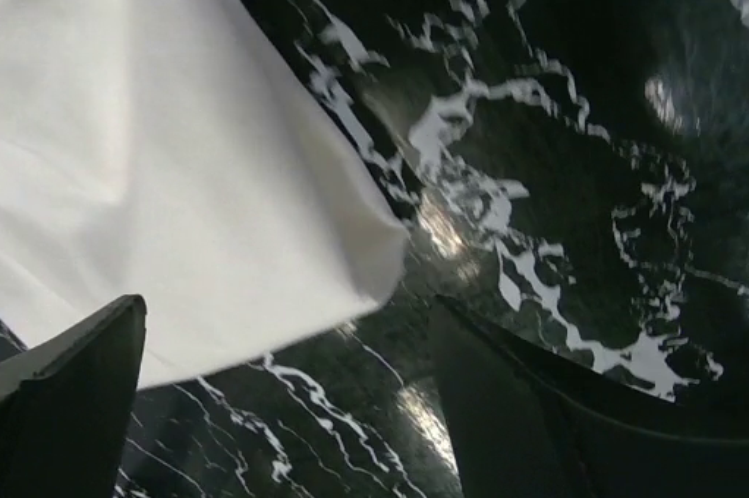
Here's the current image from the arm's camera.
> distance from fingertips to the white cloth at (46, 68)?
11.7cm
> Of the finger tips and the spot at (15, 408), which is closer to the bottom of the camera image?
the spot at (15, 408)
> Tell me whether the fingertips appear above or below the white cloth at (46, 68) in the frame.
below
